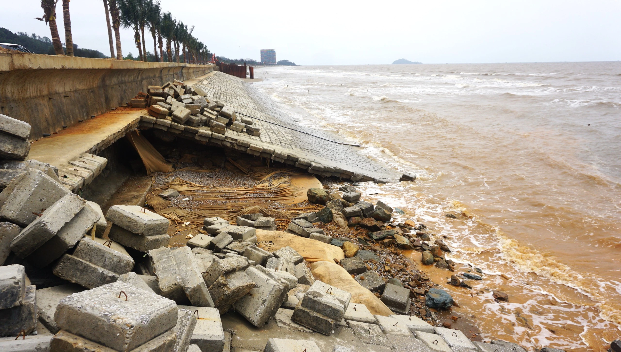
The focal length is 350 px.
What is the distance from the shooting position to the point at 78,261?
284 cm

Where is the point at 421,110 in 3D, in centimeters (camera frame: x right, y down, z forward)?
(831, -487, 2589)

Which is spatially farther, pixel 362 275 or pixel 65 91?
pixel 65 91

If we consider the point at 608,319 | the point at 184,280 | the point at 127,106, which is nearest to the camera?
the point at 184,280

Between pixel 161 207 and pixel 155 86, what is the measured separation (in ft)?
15.8

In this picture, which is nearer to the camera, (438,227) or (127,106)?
(438,227)

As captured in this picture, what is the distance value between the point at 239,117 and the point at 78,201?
9.55 metres

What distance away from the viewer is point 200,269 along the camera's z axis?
3.70 meters

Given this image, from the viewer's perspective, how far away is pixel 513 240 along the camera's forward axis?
26.1 ft

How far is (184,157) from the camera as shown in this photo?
32.4ft

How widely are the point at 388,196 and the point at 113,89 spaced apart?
8404mm

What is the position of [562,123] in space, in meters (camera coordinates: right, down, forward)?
(15.12, -3.18, 20.86)

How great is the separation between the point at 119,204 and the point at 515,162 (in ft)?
45.6

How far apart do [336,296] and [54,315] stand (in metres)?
2.55

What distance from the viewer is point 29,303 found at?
7.16 ft

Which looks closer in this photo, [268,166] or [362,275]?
[362,275]

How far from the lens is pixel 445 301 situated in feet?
18.2

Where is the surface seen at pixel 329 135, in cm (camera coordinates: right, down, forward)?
(94, -204, 1738)

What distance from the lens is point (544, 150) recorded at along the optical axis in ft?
50.2

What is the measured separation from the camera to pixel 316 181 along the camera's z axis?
1009 cm

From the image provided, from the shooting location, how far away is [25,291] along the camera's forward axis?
222 cm

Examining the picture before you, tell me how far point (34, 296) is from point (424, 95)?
39.2 meters

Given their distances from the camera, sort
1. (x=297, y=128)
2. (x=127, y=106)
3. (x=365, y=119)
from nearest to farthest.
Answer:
1. (x=127, y=106)
2. (x=297, y=128)
3. (x=365, y=119)
